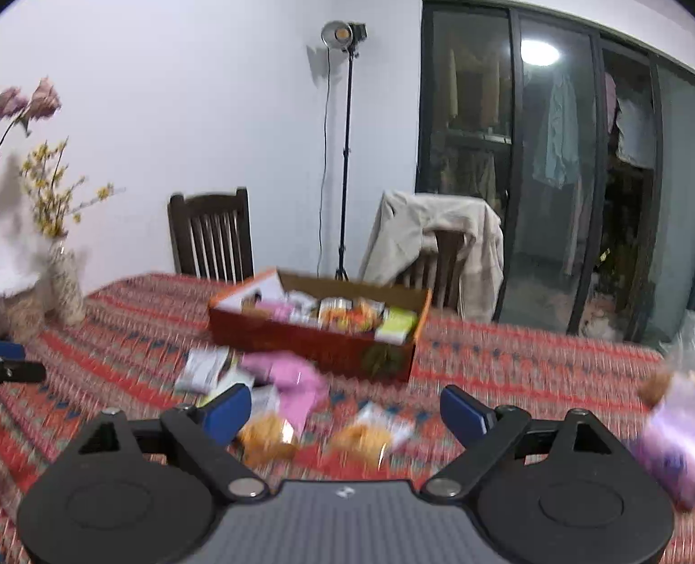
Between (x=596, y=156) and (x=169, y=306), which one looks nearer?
(x=169, y=306)

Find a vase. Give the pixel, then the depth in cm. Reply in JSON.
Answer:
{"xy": [67, 285], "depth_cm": 51.3}

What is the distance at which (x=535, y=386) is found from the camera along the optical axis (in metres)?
0.43

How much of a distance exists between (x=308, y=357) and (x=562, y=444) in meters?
0.42

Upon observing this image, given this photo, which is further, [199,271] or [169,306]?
[199,271]

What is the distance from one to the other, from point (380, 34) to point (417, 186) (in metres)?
1.01

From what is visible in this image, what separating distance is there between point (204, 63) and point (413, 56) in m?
1.29

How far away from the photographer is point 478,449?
0.220ft

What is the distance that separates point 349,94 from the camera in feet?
5.56

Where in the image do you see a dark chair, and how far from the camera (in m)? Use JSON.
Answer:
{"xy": [213, 237], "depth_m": 1.139}

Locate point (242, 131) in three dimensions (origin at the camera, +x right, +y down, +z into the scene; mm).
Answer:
(-420, -616, 1217)

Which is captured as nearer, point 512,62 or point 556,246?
point 512,62

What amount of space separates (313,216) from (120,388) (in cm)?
157.1

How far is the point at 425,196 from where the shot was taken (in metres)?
1.28

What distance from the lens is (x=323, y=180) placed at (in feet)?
6.10

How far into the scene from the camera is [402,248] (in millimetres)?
1298

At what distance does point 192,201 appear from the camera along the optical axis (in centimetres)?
100.5

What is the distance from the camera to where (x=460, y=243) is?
1.24 metres

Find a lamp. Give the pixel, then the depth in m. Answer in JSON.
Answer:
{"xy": [345, 34], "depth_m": 1.484}

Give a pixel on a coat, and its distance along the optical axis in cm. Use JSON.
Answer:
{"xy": [482, 258], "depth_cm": 120.6}

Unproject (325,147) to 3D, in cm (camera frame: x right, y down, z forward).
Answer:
(-12.2, -76.8, 180.2)
